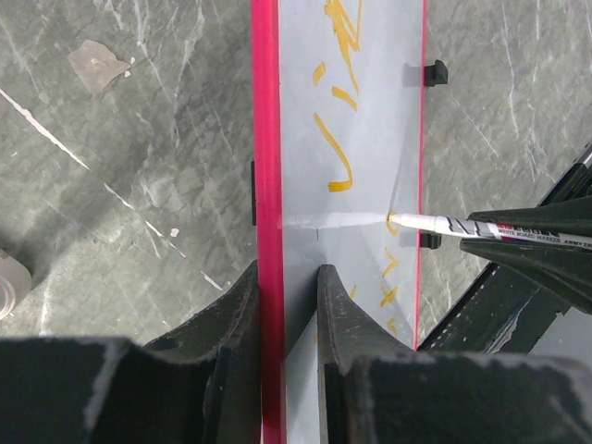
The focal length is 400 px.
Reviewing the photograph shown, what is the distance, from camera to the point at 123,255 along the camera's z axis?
30.7 cm

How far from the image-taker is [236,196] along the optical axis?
0.328 meters

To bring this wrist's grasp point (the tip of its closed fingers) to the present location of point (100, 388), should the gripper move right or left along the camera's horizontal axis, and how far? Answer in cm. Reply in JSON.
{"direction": "left", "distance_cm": 1.6}

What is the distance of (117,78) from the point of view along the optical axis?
0.956ft

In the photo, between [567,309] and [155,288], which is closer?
[155,288]

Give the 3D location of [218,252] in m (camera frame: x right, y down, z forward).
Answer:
(-0.063, 0.025, 0.329)

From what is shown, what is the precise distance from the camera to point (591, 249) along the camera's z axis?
184 millimetres

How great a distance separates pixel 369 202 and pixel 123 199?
19.3 cm

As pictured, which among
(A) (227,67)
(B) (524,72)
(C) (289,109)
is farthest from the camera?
(B) (524,72)

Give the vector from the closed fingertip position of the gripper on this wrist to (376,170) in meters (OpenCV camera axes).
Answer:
(0.044, -0.046, 0.065)

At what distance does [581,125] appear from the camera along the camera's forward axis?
442 mm

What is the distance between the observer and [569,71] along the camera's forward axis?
0.427 m

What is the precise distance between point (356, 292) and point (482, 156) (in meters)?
0.285

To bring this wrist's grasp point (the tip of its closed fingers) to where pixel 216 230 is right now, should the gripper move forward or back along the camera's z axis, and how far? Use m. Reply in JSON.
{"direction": "forward", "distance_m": 0.177}

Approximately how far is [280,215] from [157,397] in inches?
2.96

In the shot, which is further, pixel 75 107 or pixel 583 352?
pixel 583 352

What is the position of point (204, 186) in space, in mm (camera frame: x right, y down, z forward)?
(-72, -28, 319)

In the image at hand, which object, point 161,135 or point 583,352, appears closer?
point 161,135

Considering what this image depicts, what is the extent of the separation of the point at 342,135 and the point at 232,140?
0.584 feet

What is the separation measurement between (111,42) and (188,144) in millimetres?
87

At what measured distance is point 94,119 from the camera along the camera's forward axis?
290 mm

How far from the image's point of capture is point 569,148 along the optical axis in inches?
17.32

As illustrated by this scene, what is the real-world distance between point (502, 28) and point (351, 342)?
433 mm

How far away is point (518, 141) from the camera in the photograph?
16.33 inches

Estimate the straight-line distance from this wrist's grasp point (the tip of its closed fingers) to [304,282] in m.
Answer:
0.017

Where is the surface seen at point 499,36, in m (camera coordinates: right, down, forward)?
(0.205, -0.187, 0.392)

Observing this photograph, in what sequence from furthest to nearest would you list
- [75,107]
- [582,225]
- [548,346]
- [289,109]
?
1. [548,346]
2. [75,107]
3. [582,225]
4. [289,109]
